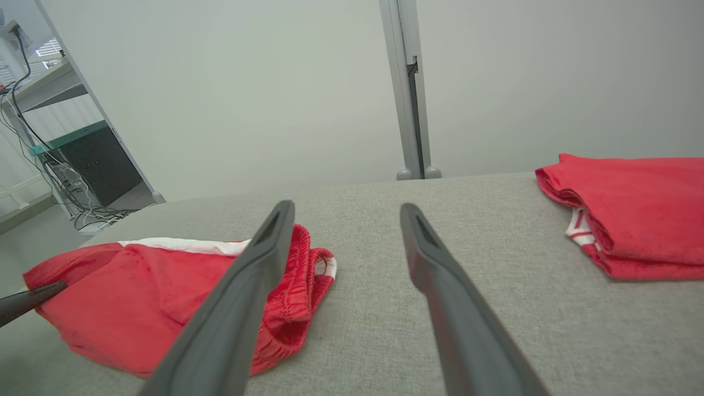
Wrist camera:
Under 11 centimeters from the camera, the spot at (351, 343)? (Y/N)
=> N.
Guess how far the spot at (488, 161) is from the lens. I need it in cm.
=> 62.5 centimeters.
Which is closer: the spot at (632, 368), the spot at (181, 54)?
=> The spot at (632, 368).
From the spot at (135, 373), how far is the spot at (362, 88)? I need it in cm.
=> 59.5 centimeters.
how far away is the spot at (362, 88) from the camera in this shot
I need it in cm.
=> 61.3 centimeters.
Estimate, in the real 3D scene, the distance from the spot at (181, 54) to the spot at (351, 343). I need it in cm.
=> 81.9 centimeters.
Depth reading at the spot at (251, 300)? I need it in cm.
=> 6.9 centimeters.
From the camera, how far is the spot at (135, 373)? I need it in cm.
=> 20.9 centimeters.
